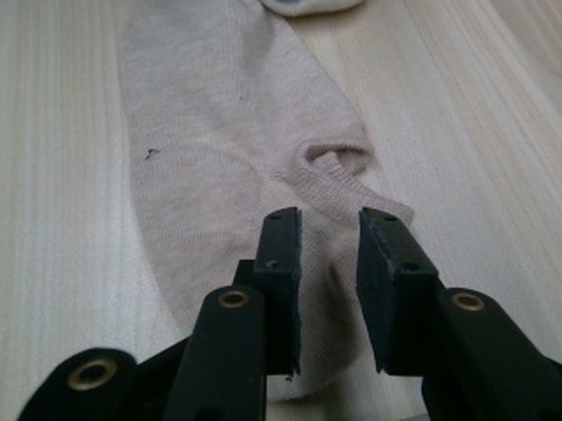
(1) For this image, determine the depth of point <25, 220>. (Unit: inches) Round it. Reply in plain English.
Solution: 5 in, roughly.
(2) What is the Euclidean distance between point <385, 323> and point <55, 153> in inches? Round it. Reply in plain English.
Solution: roughly 5 in
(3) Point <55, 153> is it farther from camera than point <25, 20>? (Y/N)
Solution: N
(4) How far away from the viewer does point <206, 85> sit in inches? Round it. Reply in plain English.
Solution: It's roughly 6 in from the lens.
